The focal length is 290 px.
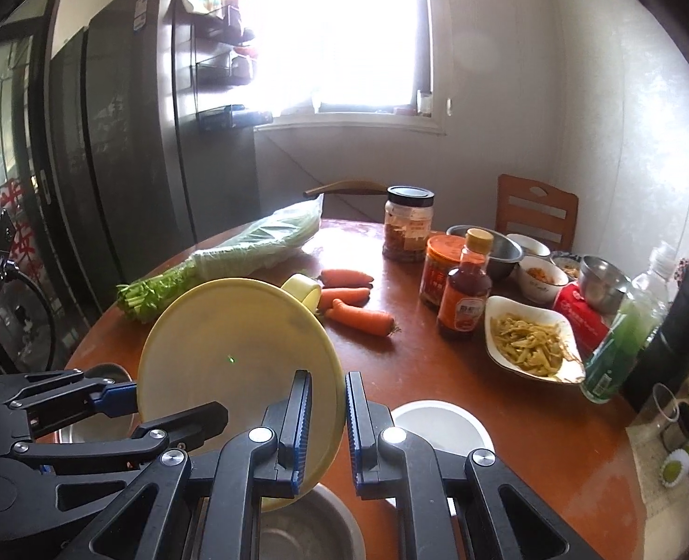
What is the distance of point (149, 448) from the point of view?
7.4cm

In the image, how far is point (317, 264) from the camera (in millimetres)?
564

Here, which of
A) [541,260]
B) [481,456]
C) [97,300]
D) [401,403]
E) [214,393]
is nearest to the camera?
[481,456]

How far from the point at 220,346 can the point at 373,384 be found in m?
0.218

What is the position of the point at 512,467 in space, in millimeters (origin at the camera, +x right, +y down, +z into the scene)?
(179, 189, 215)

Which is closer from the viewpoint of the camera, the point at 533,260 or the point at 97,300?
the point at 533,260

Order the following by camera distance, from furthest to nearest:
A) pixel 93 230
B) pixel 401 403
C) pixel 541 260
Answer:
pixel 93 230
pixel 541 260
pixel 401 403

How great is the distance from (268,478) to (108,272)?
5.063 feet

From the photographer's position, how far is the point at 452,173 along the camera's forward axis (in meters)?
1.257

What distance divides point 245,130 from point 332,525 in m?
1.441

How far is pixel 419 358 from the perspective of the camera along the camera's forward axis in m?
0.356

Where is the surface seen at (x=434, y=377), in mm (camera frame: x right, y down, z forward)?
(112, 118, 329)

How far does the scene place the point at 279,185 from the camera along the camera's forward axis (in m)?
1.411

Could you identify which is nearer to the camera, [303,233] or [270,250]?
[270,250]

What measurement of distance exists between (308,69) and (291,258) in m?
1.175

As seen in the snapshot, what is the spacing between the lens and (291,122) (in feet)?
4.109

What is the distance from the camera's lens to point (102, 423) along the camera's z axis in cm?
20.7

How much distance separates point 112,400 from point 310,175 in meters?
1.400

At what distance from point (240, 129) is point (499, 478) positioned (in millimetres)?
1414

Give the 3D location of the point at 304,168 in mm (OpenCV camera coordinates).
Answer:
(-193, -561, 1361)

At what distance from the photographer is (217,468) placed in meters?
0.058

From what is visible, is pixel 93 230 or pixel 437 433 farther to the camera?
pixel 93 230

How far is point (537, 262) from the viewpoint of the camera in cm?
49.6
